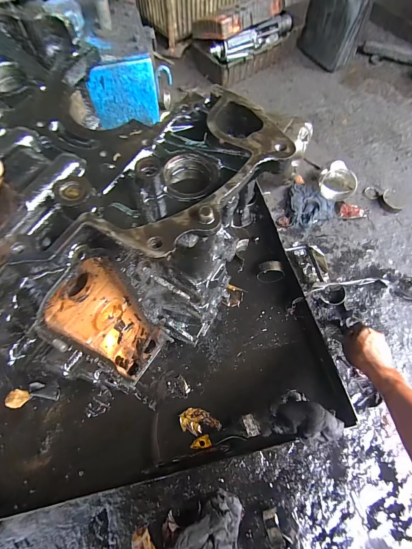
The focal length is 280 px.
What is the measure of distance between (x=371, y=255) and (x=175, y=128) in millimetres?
696

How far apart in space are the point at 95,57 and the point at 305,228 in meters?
0.634

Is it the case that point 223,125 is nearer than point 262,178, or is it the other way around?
point 223,125

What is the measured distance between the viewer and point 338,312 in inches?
27.57

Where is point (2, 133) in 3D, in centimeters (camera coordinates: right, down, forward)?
(-18.5, -12.2, 27.8)

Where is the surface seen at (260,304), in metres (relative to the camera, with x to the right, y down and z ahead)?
(0.135, 0.085, 0.703)

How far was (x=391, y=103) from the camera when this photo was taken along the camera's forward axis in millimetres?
1121

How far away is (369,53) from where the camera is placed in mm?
1267

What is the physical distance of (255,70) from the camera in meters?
1.182

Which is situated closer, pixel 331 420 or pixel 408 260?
pixel 331 420

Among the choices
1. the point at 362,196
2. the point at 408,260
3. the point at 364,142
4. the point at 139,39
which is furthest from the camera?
the point at 364,142

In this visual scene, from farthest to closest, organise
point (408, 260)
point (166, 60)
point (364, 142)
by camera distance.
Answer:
point (166, 60)
point (364, 142)
point (408, 260)

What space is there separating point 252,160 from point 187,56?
119.9 cm

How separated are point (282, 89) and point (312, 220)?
61.9 cm

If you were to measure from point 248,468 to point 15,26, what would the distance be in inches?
29.79

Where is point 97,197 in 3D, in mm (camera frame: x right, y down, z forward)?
(-97, -64, 266)

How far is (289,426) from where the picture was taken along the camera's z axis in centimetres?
53.6

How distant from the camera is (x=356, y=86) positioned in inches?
46.31

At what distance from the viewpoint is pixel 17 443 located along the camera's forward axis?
21.54 inches

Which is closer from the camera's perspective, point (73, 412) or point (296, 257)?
point (73, 412)

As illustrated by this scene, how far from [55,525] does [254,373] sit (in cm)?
50.9

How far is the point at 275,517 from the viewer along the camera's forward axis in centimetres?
48.0

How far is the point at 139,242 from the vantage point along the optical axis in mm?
225
